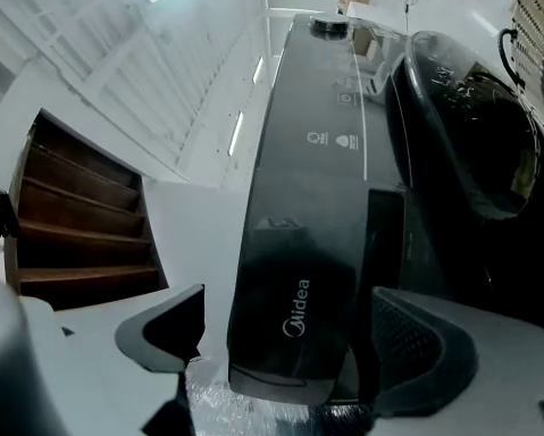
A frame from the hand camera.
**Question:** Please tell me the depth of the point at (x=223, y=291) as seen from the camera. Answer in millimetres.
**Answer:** It's 1463 mm away.

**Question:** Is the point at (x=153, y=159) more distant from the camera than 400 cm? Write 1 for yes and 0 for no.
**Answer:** 0

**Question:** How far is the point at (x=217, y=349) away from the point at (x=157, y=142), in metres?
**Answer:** Looks like 2.431 m.

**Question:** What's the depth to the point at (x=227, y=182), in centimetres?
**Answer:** I'd say 429.4 cm.

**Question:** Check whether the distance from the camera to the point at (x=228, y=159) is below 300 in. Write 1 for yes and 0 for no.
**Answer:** 1

